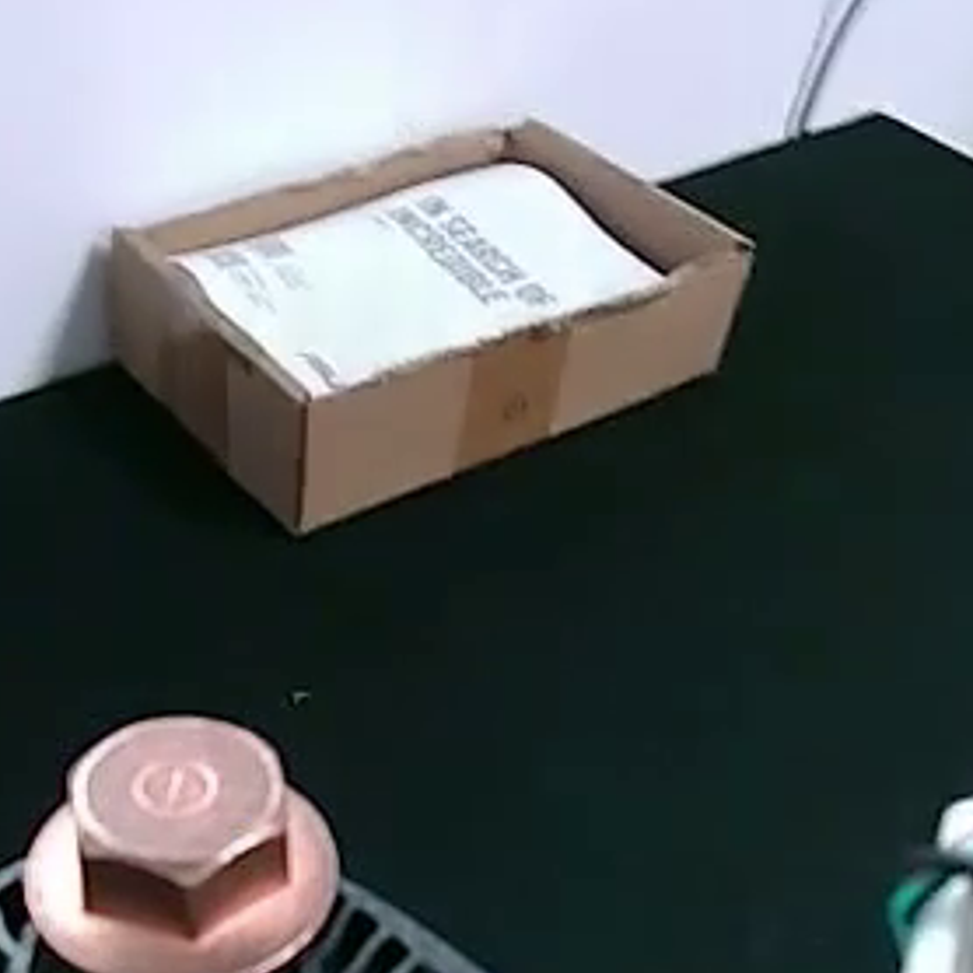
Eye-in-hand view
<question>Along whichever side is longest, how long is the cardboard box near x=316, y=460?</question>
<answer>around 21 centimetres</answer>
